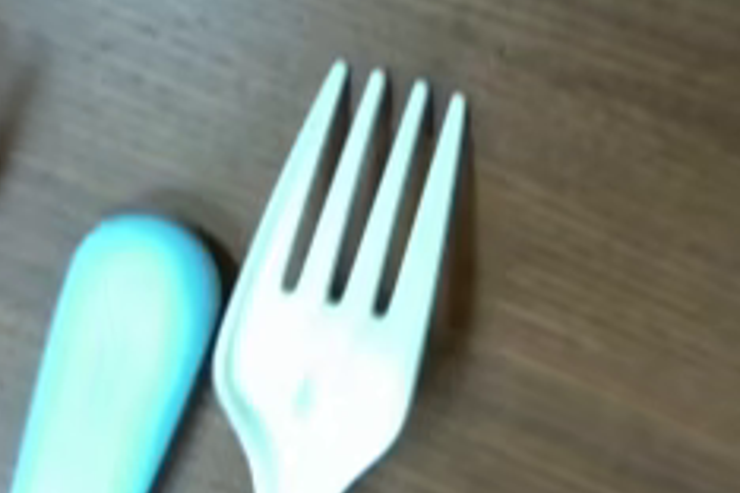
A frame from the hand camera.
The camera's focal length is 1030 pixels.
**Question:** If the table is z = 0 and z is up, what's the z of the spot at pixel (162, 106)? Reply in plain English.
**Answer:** Its height is 0mm.

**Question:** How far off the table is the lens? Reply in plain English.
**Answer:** The camera is at 147mm.

